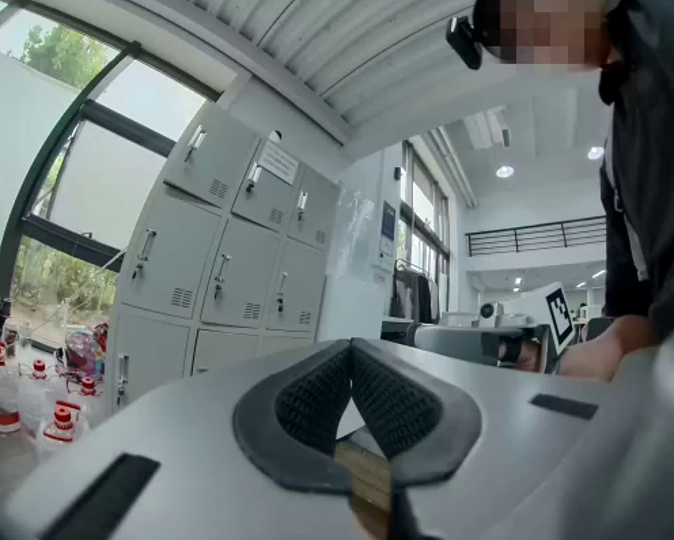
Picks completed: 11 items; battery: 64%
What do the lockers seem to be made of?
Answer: Painted metal
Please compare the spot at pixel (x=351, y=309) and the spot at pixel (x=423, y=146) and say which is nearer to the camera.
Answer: the spot at pixel (x=351, y=309)
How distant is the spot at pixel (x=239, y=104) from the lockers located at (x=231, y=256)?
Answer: 1.26 meters
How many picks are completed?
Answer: 11 items
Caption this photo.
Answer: Gripper view of a room with grey lockers
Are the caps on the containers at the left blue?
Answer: No, they're red.
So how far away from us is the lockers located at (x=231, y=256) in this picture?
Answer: 0.81 meters
